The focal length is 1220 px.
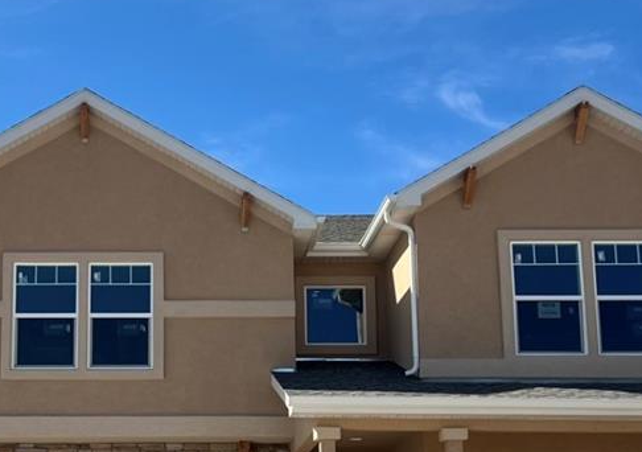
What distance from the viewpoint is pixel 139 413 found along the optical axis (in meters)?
15.1

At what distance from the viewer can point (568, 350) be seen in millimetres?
15330

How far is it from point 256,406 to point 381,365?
187 cm

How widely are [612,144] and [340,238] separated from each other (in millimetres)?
3916

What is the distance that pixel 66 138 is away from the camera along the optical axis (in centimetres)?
1599

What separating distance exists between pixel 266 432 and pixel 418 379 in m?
2.02

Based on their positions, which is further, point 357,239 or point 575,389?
point 357,239

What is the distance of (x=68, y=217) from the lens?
51.5 ft

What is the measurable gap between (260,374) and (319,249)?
93.9 inches

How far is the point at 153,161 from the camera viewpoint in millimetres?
15935

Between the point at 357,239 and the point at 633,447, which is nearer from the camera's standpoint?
the point at 633,447

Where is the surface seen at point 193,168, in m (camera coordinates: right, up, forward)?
(-1.66, 0.74, 15.87)

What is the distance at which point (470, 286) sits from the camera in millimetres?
15358

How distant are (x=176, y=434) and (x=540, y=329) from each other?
15.5 ft

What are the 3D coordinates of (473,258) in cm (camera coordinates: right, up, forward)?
(190, -41, 1546)

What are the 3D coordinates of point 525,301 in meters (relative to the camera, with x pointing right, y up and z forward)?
(2.54, -0.96, 15.43)

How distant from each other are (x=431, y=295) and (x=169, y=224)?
3485 mm

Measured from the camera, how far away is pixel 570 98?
1579 centimetres

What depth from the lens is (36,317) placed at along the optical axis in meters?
15.3

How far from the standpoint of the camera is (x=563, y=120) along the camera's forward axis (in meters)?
16.0
